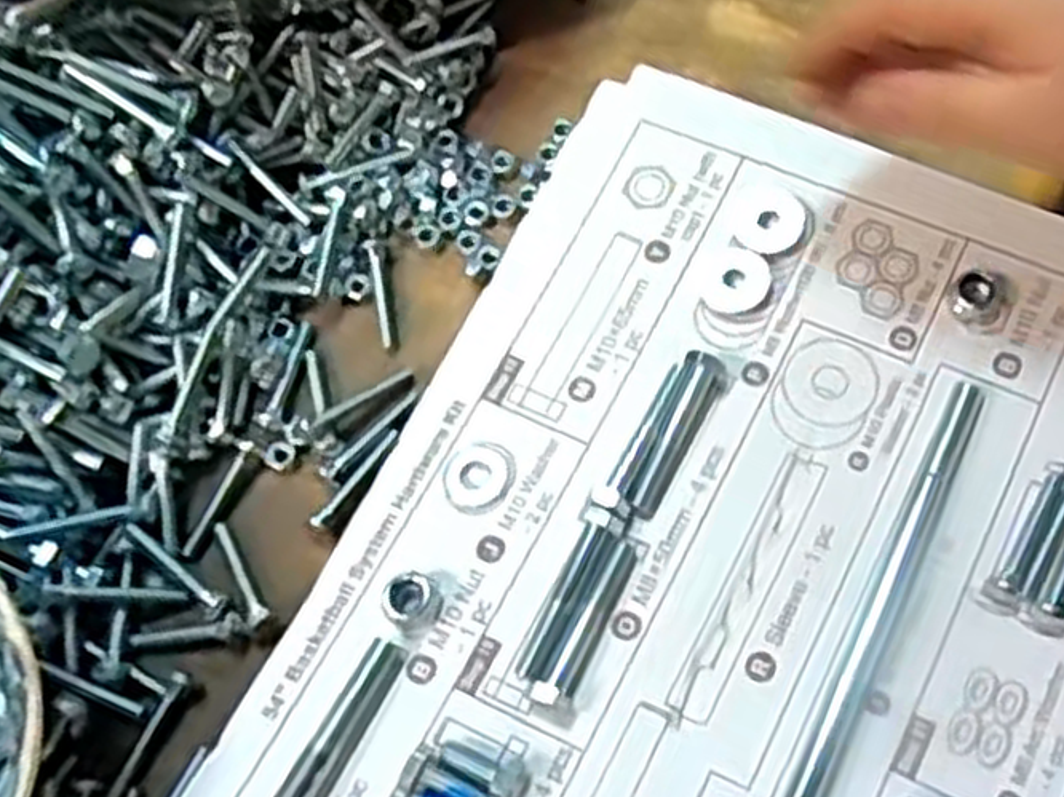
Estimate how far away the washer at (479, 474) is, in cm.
36.7
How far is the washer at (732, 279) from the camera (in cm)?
38.5
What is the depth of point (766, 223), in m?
0.389
